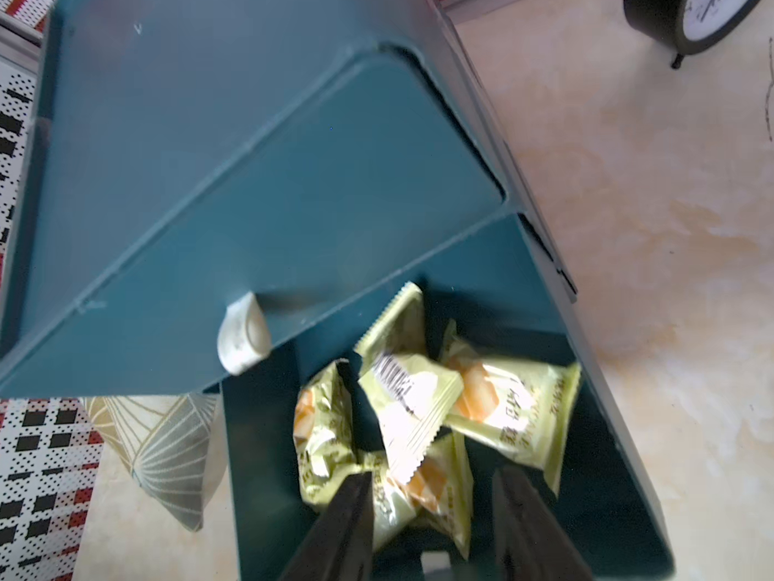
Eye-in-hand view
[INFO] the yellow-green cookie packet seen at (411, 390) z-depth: 16.6 centimeters
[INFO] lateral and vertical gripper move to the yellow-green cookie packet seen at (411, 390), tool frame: 0.8 centimeters left and 2.4 centimeters down
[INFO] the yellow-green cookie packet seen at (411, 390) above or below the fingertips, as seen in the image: above
